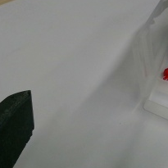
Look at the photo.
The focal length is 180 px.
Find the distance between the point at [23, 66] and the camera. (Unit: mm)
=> roughly 267 mm
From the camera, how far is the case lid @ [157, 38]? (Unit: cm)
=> roughly 23.5 cm
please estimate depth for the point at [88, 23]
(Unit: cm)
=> roughly 35.9 cm
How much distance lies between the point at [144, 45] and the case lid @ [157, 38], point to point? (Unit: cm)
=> roughly 5.7 cm
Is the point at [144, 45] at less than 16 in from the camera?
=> yes
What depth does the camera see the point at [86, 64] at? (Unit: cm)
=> roughly 27.4 cm
